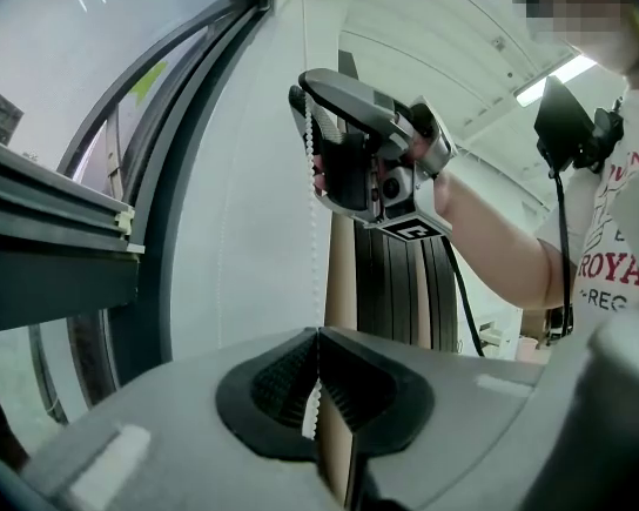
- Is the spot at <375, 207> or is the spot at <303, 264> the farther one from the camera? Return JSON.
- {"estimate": "spot at <303, 264>"}
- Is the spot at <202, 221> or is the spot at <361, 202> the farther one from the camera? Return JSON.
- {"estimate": "spot at <202, 221>"}
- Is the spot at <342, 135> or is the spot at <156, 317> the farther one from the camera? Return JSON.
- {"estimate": "spot at <156, 317>"}
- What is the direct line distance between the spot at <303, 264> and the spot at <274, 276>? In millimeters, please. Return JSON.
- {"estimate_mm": 47}
